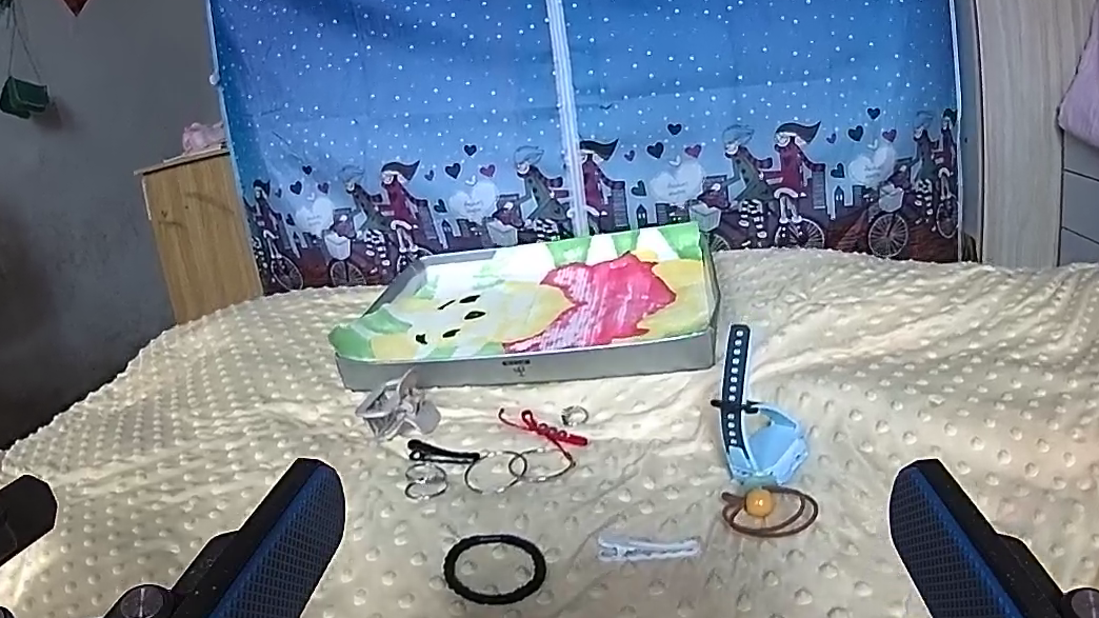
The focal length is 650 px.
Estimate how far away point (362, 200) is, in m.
1.238
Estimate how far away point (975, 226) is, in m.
1.235
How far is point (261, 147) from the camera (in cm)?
123.4
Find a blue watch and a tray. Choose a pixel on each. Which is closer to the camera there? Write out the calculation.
Blue watch: at (766, 455), depth ≈ 40.9 cm
Tray: at (620, 303), depth ≈ 66.9 cm
Comparison: 40.9 < 66.9
Answer: blue watch
